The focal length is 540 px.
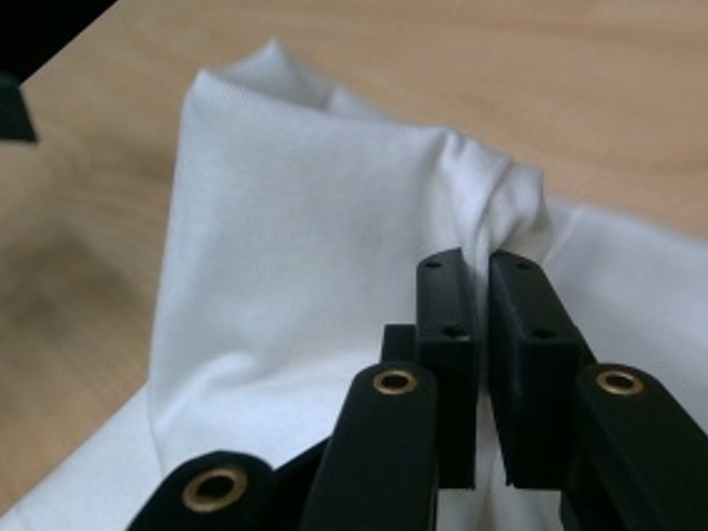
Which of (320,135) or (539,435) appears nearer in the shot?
(539,435)

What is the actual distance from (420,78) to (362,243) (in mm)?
132

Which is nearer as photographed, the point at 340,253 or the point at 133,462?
the point at 340,253

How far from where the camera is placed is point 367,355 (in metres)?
0.13

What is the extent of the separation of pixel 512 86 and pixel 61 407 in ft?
0.68

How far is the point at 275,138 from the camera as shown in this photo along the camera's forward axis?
0.12 meters

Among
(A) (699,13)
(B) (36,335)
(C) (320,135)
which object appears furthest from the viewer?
(B) (36,335)

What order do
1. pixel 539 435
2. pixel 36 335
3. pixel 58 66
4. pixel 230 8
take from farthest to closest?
1. pixel 58 66
2. pixel 230 8
3. pixel 36 335
4. pixel 539 435

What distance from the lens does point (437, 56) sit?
0.23 metres

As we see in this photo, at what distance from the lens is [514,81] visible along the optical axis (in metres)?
0.20

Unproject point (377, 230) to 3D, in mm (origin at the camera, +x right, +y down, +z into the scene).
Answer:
(6, -8, 119)

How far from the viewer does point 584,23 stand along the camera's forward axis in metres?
0.20

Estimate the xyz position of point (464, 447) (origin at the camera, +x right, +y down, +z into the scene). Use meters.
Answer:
(0.016, 0.026, 0.075)

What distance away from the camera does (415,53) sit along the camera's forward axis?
0.780ft

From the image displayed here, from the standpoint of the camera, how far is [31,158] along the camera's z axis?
365 millimetres

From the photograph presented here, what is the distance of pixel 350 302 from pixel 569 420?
65 mm

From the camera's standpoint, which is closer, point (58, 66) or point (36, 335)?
point (36, 335)

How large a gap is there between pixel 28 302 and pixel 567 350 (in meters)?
0.27

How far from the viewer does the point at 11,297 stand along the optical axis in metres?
0.28

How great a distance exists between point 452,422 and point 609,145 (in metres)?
0.13

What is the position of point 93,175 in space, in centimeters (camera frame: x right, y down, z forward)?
(-13.9, -4.9, 31.2)

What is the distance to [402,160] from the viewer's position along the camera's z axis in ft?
0.40

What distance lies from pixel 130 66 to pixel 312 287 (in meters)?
0.32
